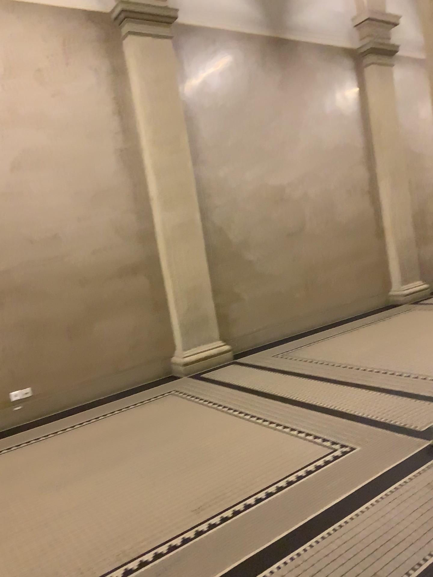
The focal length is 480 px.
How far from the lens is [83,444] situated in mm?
3955

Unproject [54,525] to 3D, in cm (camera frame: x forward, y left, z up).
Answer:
(273, 92, -138)

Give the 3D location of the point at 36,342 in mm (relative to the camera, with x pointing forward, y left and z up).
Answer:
(4918, 1837, -619)

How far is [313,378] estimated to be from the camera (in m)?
4.65

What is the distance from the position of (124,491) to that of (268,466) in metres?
0.92

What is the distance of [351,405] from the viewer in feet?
12.6

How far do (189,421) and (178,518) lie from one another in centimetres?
151

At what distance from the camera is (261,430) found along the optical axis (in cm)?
366

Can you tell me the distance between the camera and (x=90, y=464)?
3523mm

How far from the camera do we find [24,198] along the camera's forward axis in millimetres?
4891

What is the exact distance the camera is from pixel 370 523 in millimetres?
2273

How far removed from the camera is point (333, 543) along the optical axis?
2.18 metres

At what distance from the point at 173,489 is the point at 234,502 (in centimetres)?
45

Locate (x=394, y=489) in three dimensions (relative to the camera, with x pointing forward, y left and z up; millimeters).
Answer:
(2512, -938, -1083)

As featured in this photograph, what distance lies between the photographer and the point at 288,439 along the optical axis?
11.2 feet
